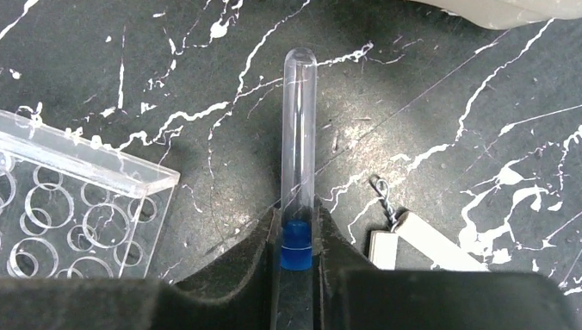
Input: Need depth of the white triangle at <420, 246> from the camera. Measure in cm. Leave out the unit.
Output: 14.5
Input: I'm wondering how far pixel <428, 196> is from the white triangle at <420, 246>. Measure in cm. Leave out the unit.
Output: 2.1
Input: At what distance from the camera does pixel <336, 73> appear? Measure in cm. Leave out the unit.
Output: 14.7
Input: what is distance between pixel <538, 170> and pixel <436, 199>
Measure in cm. Leave out the unit.
Output: 4.4
Input: Tell me how far into the scene pixel <428, 196> sits, measured from the camera. Measure in cm. Leave out the unit.
Output: 15.0
